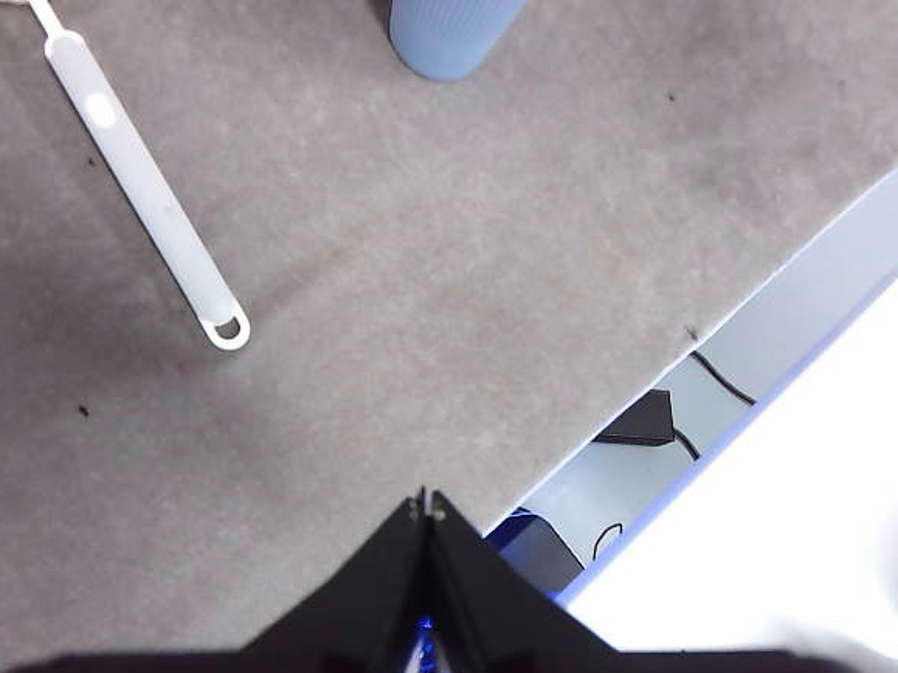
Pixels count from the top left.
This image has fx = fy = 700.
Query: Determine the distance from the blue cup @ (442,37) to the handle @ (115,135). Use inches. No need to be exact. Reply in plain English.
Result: ~7 inches
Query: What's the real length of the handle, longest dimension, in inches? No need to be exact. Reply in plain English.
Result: About 7 inches.
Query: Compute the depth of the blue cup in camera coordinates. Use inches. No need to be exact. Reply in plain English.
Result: 15 inches.
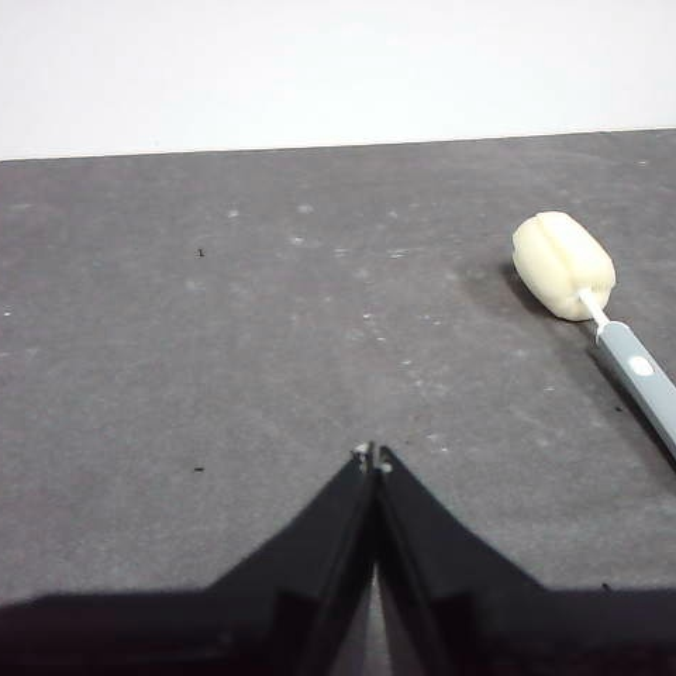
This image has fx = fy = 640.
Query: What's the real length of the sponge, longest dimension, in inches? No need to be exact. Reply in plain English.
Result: About 3 inches.
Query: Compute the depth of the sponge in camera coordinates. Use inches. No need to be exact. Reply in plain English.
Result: 16 inches.
